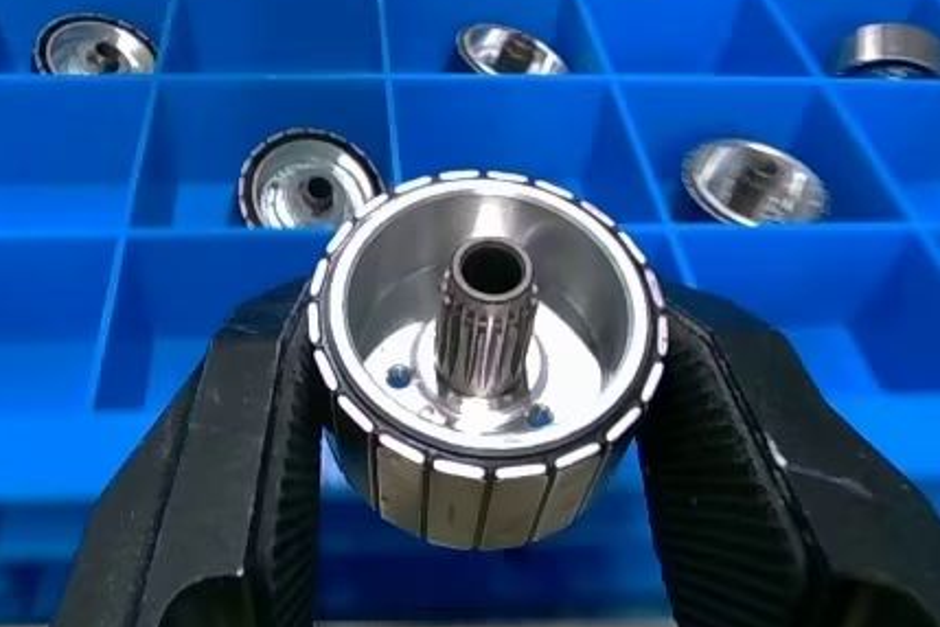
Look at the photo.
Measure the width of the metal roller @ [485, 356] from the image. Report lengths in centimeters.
I'd estimate 3.3 centimeters.
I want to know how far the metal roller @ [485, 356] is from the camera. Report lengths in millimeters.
Around 80 millimeters.
